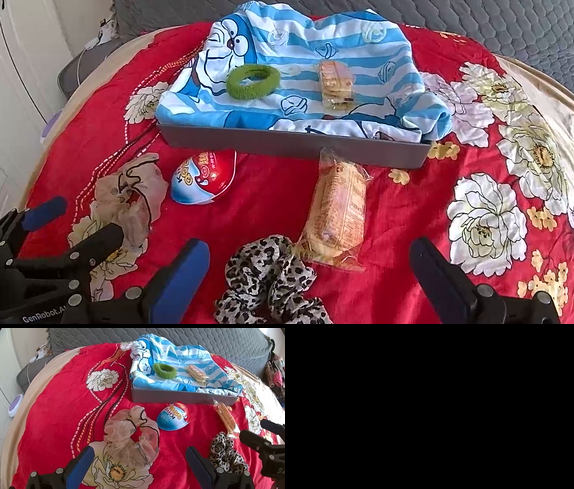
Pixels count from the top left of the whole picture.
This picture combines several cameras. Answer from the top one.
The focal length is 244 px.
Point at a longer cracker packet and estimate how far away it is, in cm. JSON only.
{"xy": [337, 214], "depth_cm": 17.0}
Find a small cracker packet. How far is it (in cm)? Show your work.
Location: (335, 85)
Edge pixels: (320, 88), (353, 83)
Span in pixels = √((353 - 320)² + (88 - 83)²) = 33 px
Actual span ≈ 3.7 cm
Depth = focal length · actual span / span in pixels = 244 · 3.7 / 33 = 27.4 cm
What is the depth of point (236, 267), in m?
0.16
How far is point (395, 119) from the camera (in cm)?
24.5
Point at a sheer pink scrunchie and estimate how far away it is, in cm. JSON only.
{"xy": [123, 194], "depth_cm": 19.1}
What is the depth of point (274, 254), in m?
0.16
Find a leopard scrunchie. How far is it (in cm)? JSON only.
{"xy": [276, 302], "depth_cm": 15.1}
